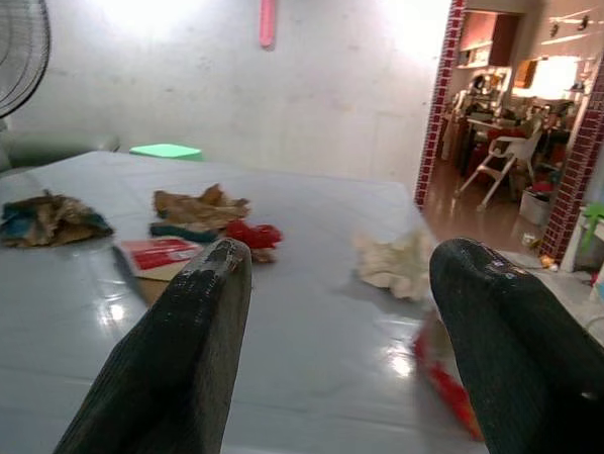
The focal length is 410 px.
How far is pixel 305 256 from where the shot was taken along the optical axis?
532 mm

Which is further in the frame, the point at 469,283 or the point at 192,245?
the point at 192,245

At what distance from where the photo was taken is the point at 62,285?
41.2 cm

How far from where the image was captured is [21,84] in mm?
850

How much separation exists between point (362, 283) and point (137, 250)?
258mm

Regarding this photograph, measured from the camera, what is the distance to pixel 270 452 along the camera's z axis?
25.6 cm

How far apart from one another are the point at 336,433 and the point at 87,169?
79.3 centimetres

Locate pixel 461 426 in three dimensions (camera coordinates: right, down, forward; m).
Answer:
(0.112, 0.141, 0.287)

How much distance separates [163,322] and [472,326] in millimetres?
57

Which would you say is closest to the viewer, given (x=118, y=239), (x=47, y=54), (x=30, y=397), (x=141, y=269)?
(x=30, y=397)

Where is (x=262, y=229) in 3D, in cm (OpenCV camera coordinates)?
(-5.0, 0.3, 51.5)

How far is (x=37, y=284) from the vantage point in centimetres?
41.1

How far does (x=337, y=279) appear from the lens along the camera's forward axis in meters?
0.480

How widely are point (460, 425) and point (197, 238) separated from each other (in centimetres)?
37.6

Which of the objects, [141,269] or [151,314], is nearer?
[151,314]

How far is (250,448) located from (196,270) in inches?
8.70

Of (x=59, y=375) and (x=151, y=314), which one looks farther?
(x=59, y=375)

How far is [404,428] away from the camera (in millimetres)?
282

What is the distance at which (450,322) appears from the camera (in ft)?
0.304

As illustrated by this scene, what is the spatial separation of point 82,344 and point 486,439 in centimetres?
33.9

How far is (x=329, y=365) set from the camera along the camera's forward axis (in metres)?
0.337

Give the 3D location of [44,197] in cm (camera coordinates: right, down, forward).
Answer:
(-33.7, -3.8, 53.9)

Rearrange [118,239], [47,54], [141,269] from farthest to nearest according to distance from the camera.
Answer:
[47,54]
[118,239]
[141,269]
